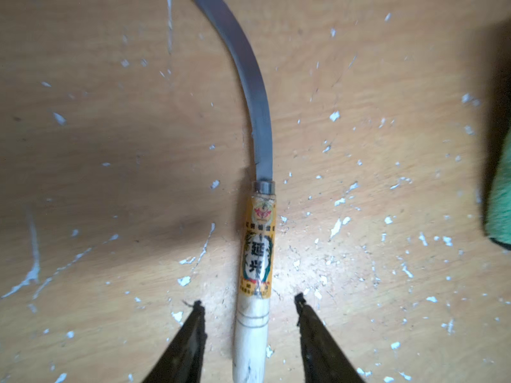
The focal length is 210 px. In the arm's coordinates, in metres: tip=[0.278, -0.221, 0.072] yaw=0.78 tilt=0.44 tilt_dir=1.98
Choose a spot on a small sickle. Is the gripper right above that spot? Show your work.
Small sickle: pixel (258, 252)
Spot straight below the gripper: (233, 260)
Error right in the picture ≈ 0.015 m
Error up in the picture ≈ 0.011 m
Picture right, in the arm's axes = (cos(yaw), sin(yaw)) = (cos(0.78), sin(0.78)) = (0.711, 0.703)
Picture up, in the arm's axes = (-sin(yaw), cos(yaw)) = (-0.703, 0.711)
Move = error right × picture right + error up × picture up = 0.015 × (0.711, 0.703) + 0.011 × (-0.703, 0.711) = (0.003, 0.018) m
Goal = tip + move = (0.278, -0.221) + (0.003, 0.018) = (0.281, -0.203) m
Length of the move = √(0.003² + 0.018²) = 0.018 m
Lined up (within 0.02 m)? 0.018 < 0.02, so yes
